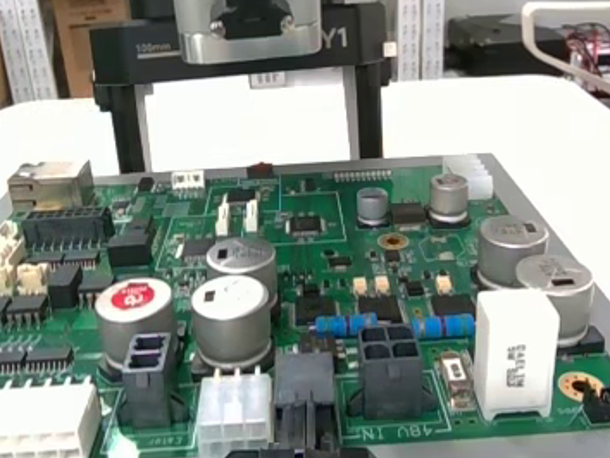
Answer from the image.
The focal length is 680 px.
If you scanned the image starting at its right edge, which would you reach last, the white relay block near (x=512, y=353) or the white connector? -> the white connector
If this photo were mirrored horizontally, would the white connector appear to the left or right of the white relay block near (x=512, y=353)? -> right
